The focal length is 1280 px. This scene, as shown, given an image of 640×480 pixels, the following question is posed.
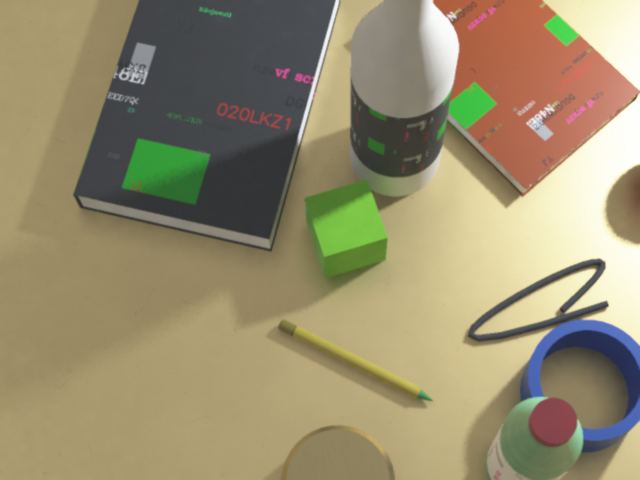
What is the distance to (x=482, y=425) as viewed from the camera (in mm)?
996

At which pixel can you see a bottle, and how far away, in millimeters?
(536,442), 841 millimeters

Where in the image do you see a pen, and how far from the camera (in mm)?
(353,360), 1006 mm

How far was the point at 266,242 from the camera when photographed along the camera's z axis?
3.400ft

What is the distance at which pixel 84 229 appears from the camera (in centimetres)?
105.9

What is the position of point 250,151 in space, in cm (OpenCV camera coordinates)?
(-5.7, -7.3, 104.7)

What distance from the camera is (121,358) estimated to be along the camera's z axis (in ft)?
3.346

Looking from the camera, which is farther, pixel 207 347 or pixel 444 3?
pixel 444 3

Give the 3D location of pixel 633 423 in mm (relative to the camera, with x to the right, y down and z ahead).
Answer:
(232, 136, 946)

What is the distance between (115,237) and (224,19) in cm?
20.9

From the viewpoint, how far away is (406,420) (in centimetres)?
99.8

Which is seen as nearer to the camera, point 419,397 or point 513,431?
point 513,431

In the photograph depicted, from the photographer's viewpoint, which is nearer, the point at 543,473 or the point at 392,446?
the point at 543,473

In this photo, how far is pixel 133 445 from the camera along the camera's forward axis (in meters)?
0.995

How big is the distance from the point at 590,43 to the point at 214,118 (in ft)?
1.095

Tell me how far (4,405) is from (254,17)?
1.257ft

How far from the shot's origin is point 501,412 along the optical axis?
99.9cm

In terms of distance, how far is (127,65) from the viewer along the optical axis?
3.534 ft

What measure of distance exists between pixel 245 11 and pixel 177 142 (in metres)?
0.134
